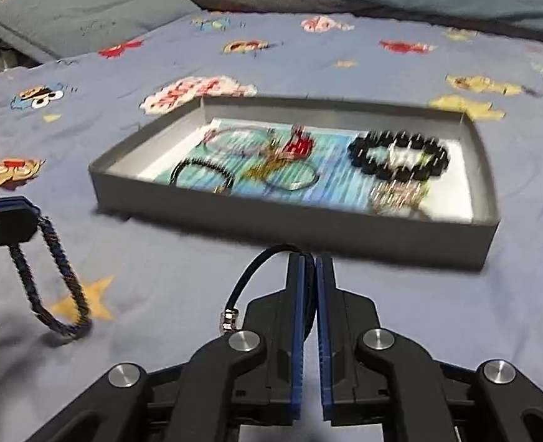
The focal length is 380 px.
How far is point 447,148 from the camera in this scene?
32.9 centimetres

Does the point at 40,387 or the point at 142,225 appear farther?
the point at 142,225

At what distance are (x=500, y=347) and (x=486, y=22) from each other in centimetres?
112.7

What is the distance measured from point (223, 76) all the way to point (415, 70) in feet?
1.037

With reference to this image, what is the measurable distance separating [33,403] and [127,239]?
134 mm

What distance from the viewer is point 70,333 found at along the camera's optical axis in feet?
0.623

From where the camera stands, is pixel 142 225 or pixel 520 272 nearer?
pixel 520 272

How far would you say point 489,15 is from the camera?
888mm

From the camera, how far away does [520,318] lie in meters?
0.162

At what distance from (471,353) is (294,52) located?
662mm

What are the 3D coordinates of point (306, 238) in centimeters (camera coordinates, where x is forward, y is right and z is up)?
(23.3, 2.1, -1.1)

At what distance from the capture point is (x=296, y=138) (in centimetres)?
36.8

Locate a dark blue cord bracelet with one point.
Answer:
[246,275]

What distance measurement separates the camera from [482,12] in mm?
898

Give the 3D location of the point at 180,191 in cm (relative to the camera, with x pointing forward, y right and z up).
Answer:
(24.7, -6.0, 1.9)

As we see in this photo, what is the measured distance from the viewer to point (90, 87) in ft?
1.868

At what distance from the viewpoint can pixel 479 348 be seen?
0.505ft

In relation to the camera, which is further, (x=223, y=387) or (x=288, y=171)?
(x=288, y=171)
